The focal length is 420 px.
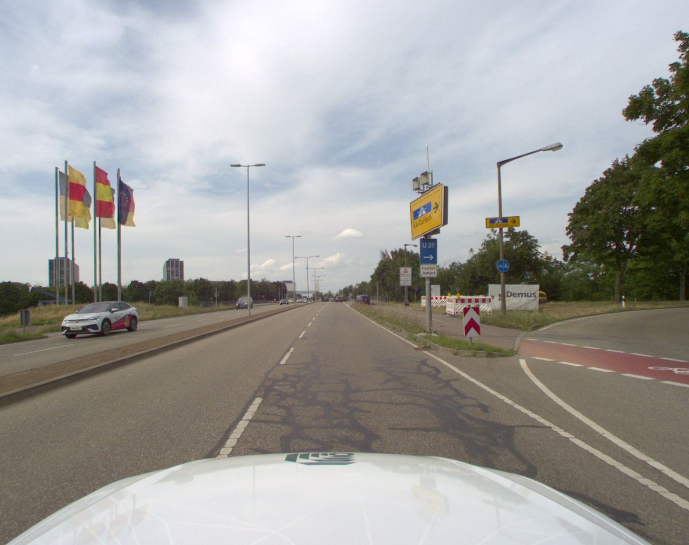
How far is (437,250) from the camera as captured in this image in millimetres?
15036

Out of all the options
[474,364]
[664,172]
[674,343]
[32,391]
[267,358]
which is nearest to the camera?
[32,391]

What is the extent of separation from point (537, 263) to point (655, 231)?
17320 mm

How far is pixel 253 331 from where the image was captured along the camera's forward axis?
17.5 metres

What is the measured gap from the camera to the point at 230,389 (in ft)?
21.4

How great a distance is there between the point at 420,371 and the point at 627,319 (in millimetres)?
23697

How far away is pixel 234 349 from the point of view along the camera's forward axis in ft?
37.9

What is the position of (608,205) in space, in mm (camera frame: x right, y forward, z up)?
(23668, 40463, 5842)

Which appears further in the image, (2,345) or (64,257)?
(64,257)

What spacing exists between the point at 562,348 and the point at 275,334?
9751mm

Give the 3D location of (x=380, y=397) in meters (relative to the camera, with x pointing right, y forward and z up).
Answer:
(0.50, 6.23, -1.83)

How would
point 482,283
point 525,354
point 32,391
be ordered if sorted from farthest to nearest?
point 482,283 > point 525,354 > point 32,391

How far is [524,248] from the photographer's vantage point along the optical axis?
2201 inches

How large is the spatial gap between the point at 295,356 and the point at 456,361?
382 centimetres

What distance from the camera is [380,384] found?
23.2 ft

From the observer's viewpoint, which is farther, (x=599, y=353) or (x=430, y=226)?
(x=430, y=226)

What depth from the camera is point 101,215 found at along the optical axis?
2094 inches

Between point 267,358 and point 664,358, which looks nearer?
point 267,358

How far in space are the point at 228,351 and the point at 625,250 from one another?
139 feet

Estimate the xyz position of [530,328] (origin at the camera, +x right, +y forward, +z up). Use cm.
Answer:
(785, 1862, -241)

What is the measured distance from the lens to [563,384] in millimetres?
7346

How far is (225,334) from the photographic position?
641 inches

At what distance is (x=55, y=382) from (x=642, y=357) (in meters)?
12.9
